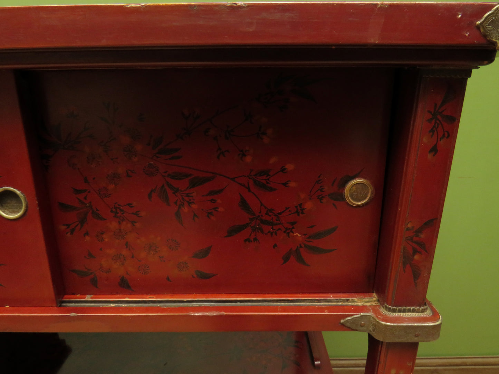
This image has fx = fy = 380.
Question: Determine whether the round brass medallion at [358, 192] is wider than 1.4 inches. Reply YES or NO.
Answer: NO

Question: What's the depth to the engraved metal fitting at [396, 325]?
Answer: Approx. 11.5 inches

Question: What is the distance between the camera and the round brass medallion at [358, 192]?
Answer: Approx. 11.6 inches

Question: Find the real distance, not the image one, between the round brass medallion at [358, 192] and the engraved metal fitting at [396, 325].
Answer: Approx. 4.2 inches

